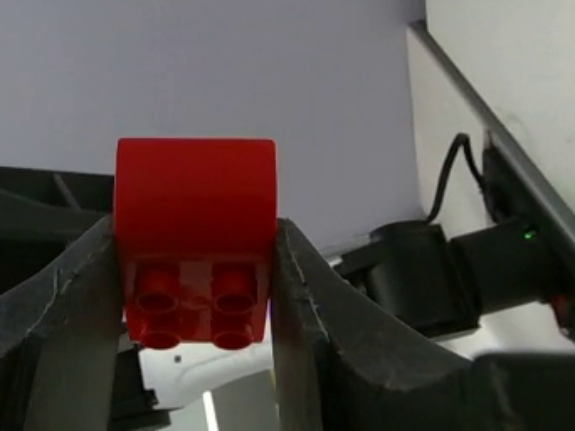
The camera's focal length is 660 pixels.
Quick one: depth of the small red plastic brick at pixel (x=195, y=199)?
12.9 centimetres
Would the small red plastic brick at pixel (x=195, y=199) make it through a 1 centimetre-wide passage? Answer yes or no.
no
